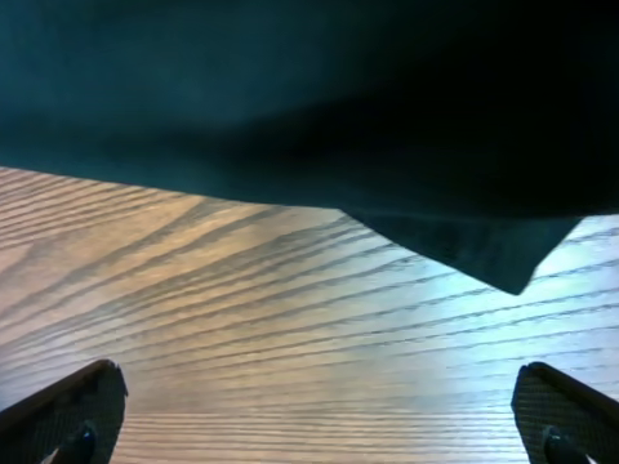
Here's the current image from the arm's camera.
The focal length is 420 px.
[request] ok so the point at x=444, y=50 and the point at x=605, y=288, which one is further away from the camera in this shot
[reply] The point at x=605, y=288
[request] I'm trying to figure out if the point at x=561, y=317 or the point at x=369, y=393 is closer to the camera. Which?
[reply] The point at x=561, y=317
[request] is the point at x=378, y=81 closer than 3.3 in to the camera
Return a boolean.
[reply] False
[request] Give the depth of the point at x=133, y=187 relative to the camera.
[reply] Around 6.5 in
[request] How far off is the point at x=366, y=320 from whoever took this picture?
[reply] Around 6.5 in
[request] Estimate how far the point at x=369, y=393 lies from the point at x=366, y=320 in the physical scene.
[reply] Around 1.7 in
